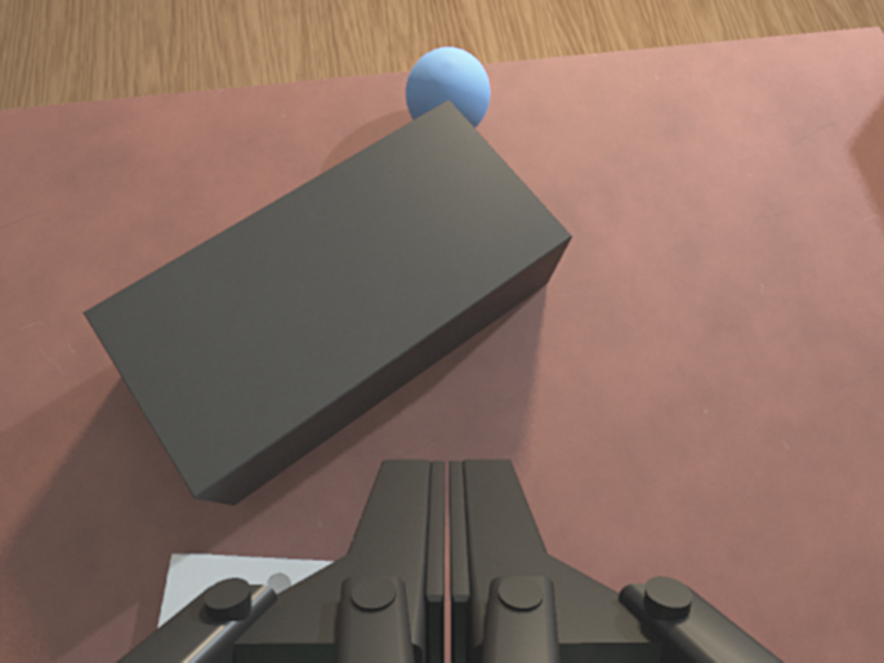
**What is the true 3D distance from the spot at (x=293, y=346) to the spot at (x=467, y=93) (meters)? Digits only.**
0.20

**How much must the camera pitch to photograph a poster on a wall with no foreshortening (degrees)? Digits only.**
70

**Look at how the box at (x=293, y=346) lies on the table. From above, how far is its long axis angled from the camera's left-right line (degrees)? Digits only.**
37

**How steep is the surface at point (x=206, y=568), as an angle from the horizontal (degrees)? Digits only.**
0

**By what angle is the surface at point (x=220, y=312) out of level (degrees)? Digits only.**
0

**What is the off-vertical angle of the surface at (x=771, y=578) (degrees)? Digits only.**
90

